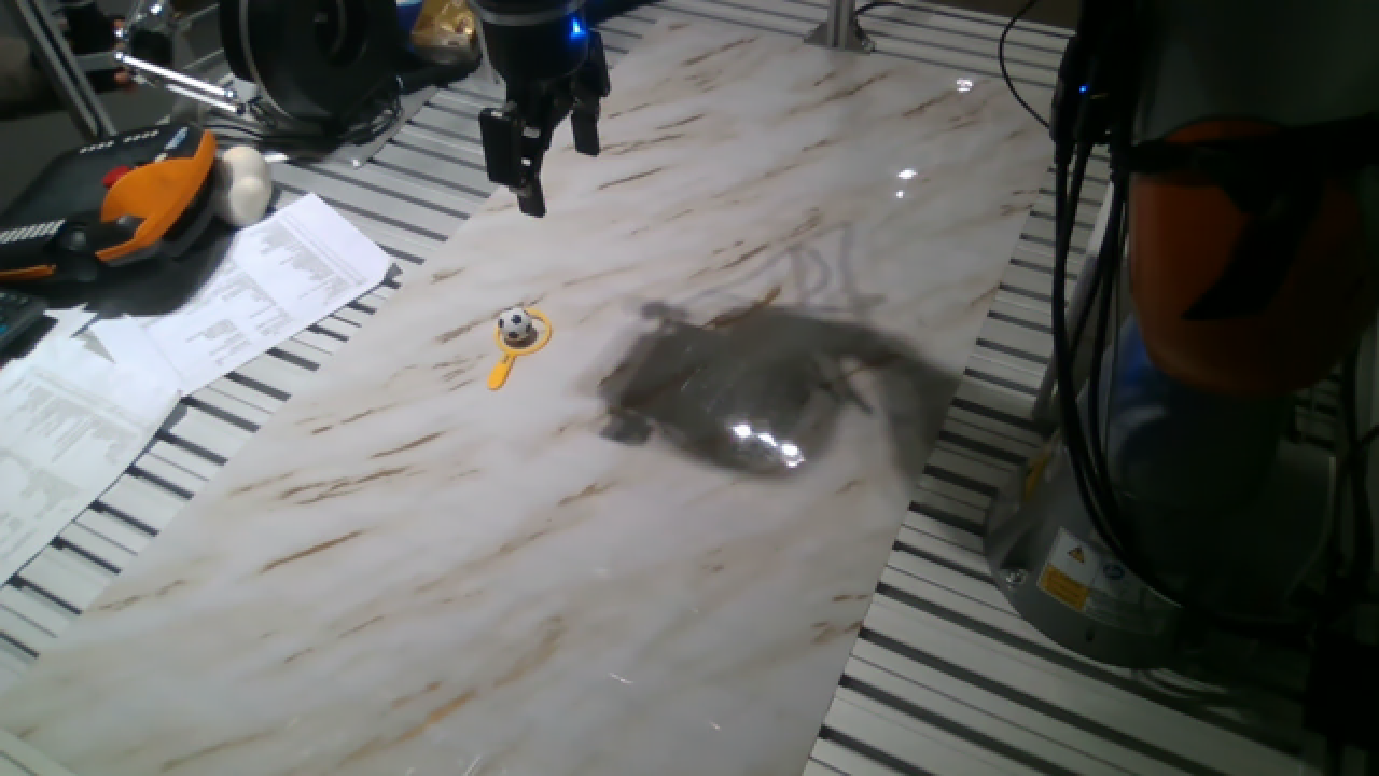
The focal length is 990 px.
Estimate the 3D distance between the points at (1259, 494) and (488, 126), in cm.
59.4
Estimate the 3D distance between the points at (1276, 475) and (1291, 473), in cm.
1.6
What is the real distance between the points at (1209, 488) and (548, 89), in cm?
54.9
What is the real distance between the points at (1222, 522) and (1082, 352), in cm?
14.9
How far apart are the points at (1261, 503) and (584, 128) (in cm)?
58.7
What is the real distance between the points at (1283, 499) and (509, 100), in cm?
61.6
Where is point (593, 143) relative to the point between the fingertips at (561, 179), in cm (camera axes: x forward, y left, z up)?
1.4, -2.6, 3.4
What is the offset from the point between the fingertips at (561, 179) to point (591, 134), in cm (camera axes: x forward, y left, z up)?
0.8, -2.5, 4.0
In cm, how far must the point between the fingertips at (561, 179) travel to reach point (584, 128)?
5.0
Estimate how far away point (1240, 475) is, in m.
0.650
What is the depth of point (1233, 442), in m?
0.650
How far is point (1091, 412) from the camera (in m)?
0.693
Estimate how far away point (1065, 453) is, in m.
0.714
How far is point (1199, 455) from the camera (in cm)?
65.3
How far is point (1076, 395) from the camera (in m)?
0.710
